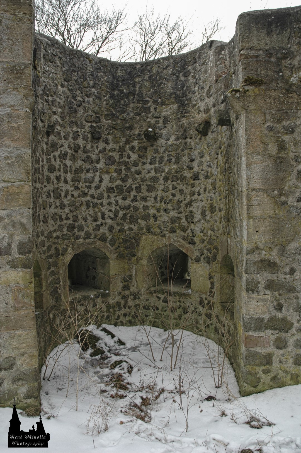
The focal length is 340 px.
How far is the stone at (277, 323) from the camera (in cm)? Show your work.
Edges: (265, 322), (292, 326)
Actual size ~ 28.5 cm
Size in pixels = sqrt((292 - 265)**2 + (326 - 322)**2) = 27 px
Depth = focal length * actual size / size in pixels = 340 * 28.5 / 27 = 358.9 cm
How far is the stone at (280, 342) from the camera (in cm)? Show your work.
Edges: (273, 342), (287, 342)
Actual size ~ 14.2 cm
Size in pixels = 287 - 273 = 14 px
Depth = focal length * actual size / size in pixels = 340 * 14.2 / 14 = 344.9 cm
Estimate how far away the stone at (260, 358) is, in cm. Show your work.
Edges: (244, 357), (272, 360)
Actual size ~ 28.7 cm
Size in pixels = sqrt((272 - 244)**2 + (360 - 357)**2) = 28 px
Depth = focal length * actual size / size in pixels = 340 * 28.7 / 28 = 348.5 cm
